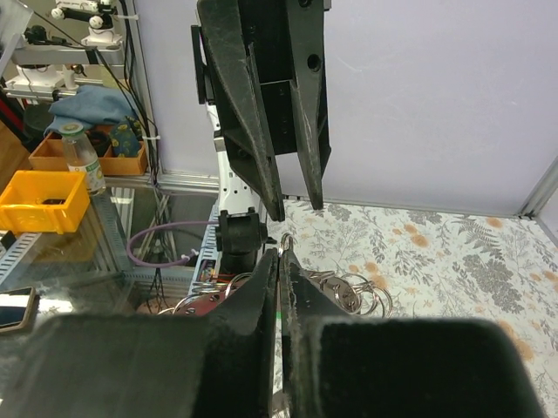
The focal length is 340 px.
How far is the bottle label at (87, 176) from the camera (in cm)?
80.6
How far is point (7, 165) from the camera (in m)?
2.054
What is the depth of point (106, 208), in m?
0.786
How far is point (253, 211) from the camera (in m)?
0.583
